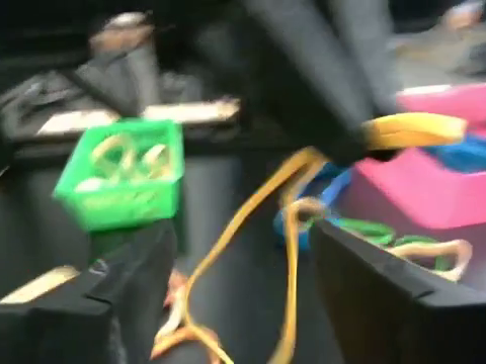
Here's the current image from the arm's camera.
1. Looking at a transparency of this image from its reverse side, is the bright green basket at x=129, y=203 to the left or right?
right
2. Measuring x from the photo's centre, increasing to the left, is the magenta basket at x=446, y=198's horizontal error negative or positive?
negative
